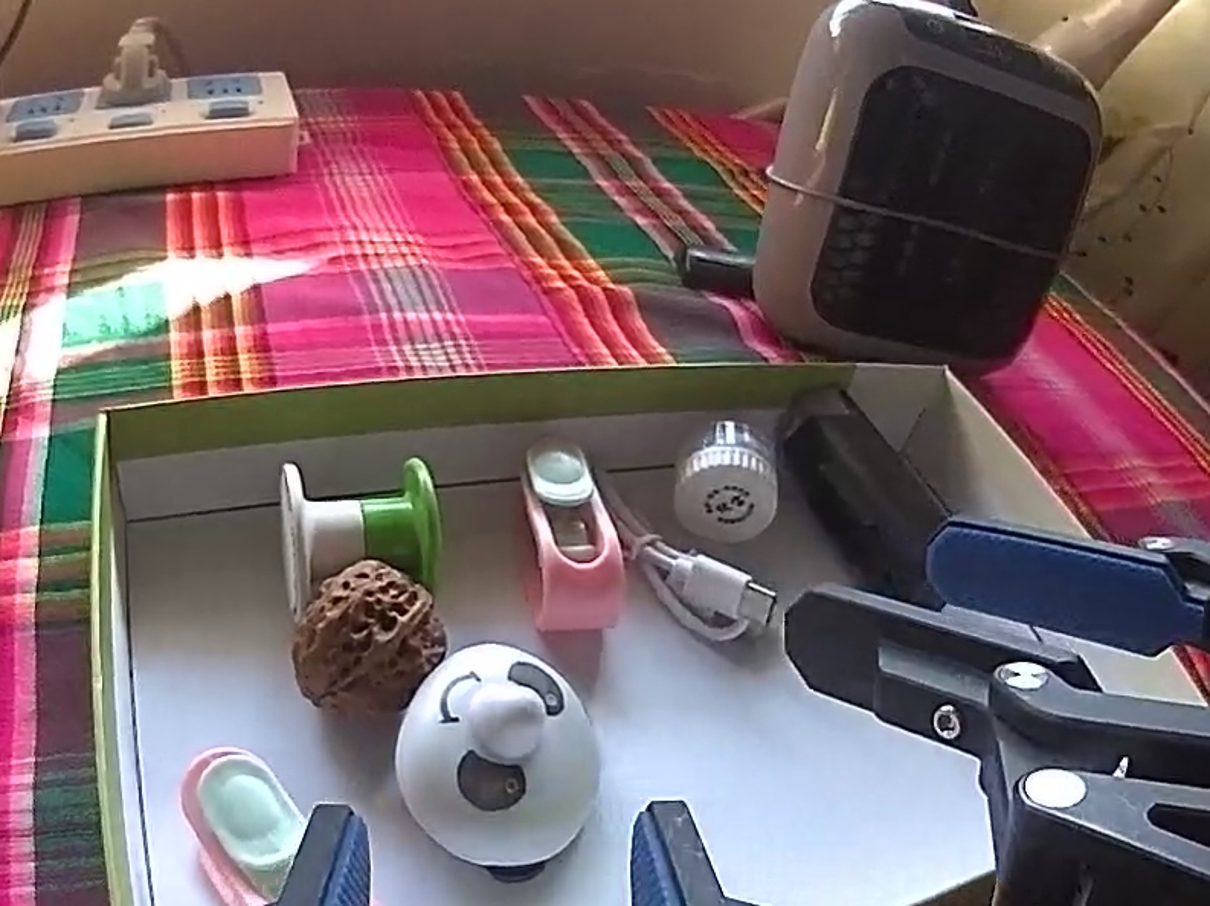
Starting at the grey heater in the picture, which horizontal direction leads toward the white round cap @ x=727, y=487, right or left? left
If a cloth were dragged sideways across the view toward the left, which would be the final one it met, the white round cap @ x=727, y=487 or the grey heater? the white round cap
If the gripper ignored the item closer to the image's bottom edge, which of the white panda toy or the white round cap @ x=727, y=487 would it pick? the white round cap
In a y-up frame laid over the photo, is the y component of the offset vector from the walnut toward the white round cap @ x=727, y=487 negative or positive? positive
